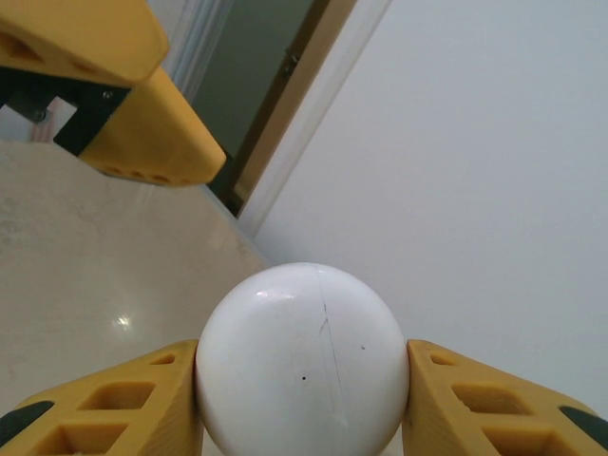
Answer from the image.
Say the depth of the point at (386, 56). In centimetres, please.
63.9 centimetres
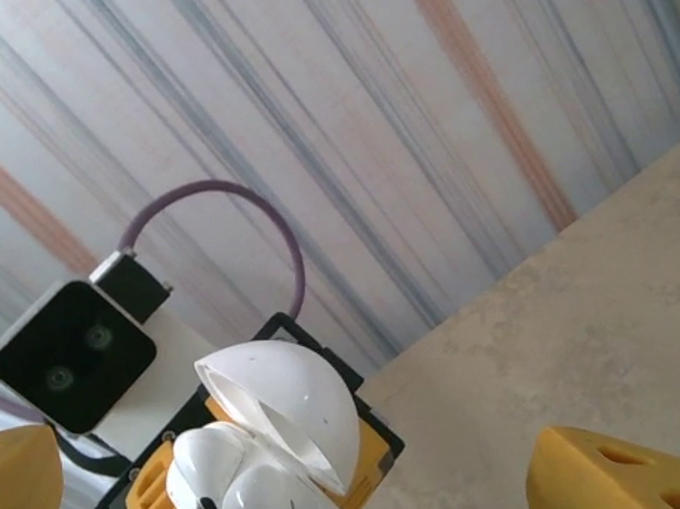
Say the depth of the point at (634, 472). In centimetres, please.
7.8 centimetres
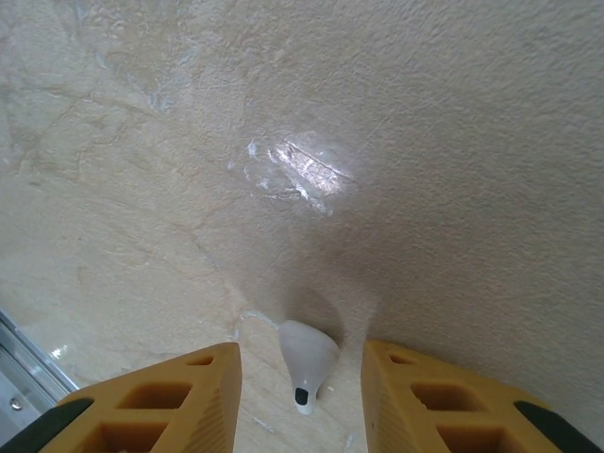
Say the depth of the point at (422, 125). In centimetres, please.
6.7 centimetres
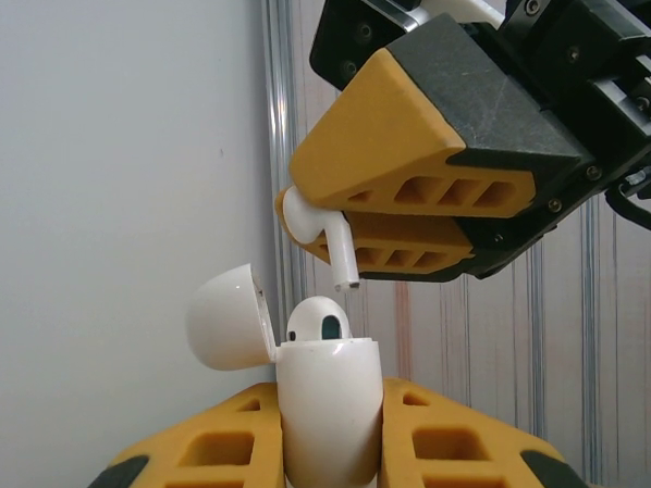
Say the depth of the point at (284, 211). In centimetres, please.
11.7 centimetres
